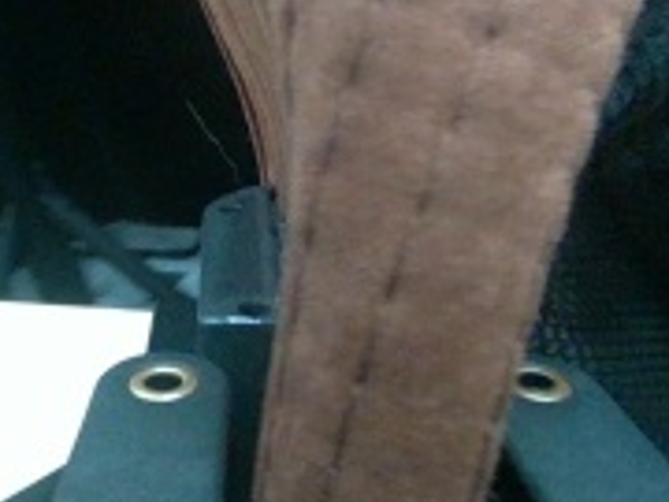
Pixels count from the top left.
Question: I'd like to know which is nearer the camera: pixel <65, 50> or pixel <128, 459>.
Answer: pixel <128, 459>

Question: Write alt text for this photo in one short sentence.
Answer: Blurry close-up of a brown, fuzzy, stitched piece of fabric between two dark gripper fingers with brass-coloured eyelets.

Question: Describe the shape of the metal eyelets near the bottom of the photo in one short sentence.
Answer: They are round rings with a dark hole in the middle.

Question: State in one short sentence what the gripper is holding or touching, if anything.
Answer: It appears to have a fuzzy brown piece with stitched lines between its fingers.

